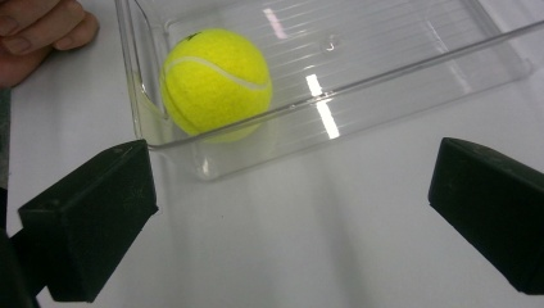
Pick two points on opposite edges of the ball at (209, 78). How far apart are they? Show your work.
Real span ≈ 5.9 cm
Endpoints: (163, 94), (264, 60)
Span in pixels = √((264 − 163)² + (94 − 60)²) = 107 px
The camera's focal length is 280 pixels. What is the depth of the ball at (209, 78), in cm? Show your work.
Depth = focal length × real span / span in pixels = 280 × 5.9 / 107 = 15.4 cm
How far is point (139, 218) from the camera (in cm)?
7.2
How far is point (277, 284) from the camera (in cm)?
17.2
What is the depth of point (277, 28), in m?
0.232
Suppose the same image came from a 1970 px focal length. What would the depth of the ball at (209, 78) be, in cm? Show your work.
Depth = focal length × real span / span in pixels = 1970 × 5.9 / 107 = 108.6 cm
